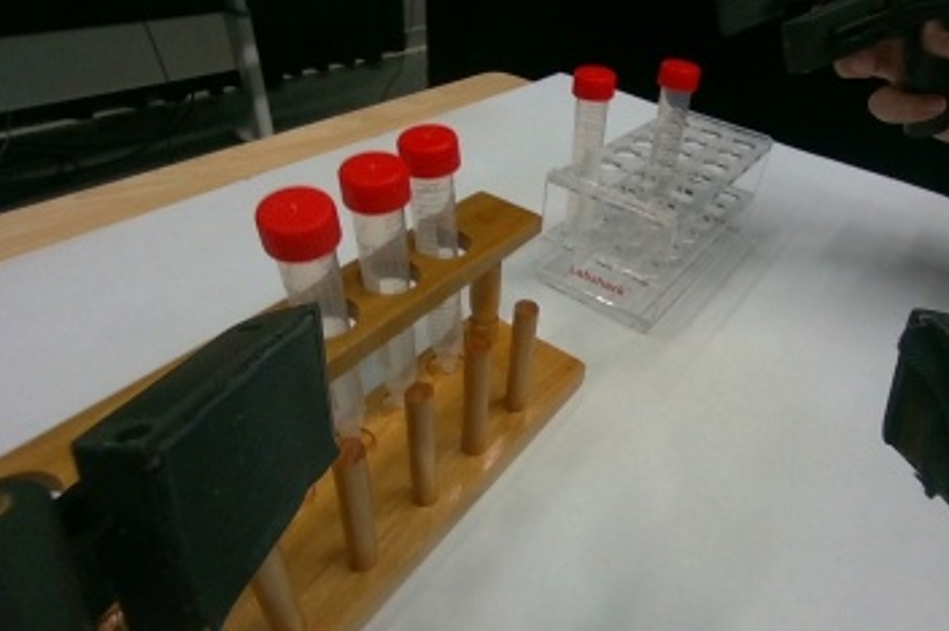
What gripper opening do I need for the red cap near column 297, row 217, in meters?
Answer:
0.02
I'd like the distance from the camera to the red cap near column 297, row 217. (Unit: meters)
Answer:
0.15
